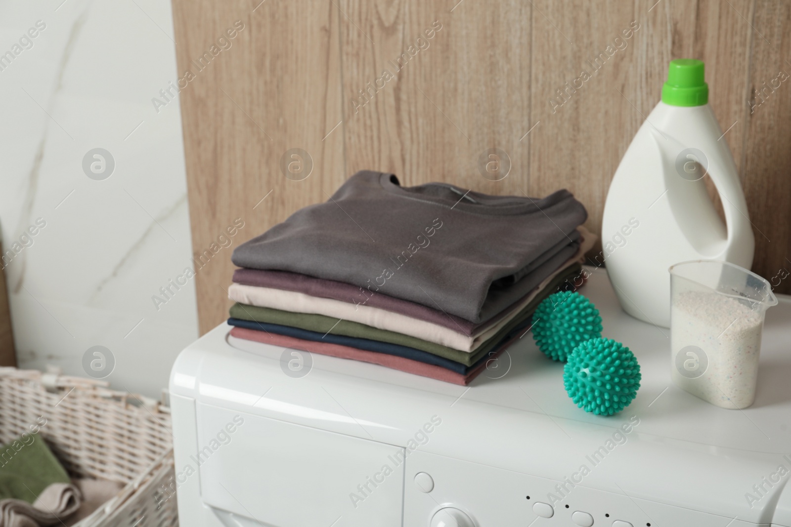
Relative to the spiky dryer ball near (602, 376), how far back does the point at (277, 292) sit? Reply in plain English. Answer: About 0.142 meters further away.
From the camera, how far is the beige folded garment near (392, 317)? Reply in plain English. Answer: About 0.989 meters.
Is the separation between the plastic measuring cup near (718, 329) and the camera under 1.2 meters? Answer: Yes.
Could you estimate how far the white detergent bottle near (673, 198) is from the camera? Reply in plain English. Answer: Roughly 1.031 meters from the viewpoint.
